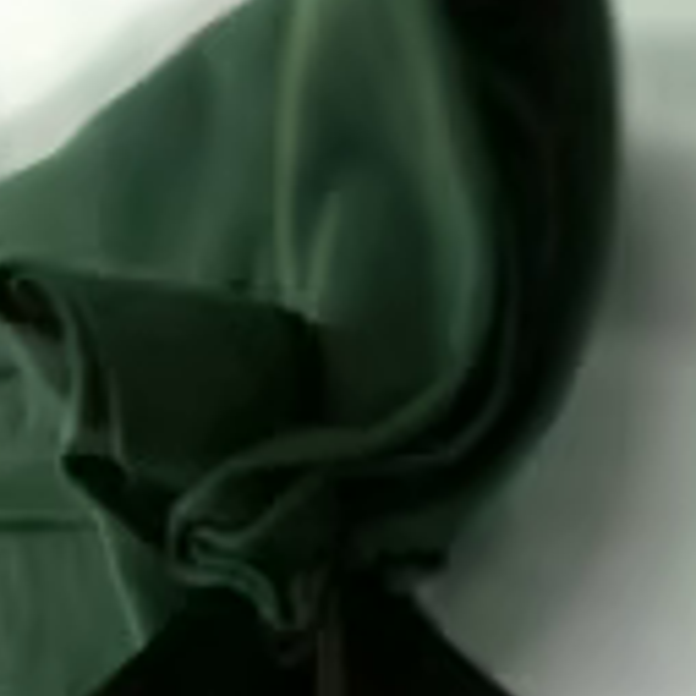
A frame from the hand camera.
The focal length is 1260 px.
(1) How far is pixel column 545, row 693 from where the picture was taken? No need to be exact. Don't use digits.
Solution: two hundred twenty-six millimetres
(2) Looking at this photo, what's the depth of pixel column 550, row 556? No need to be exact. Don't use digits.
Solution: two hundred eighteen millimetres
(3) What is the depth value of pixel column 101, row 63? No need to be exact. Don't use digits.
Solution: two hundred seventy-seven millimetres
(4) I need to know which is nearer the camera, pixel column 627, row 430 or pixel column 90, row 106.
Solution: pixel column 627, row 430
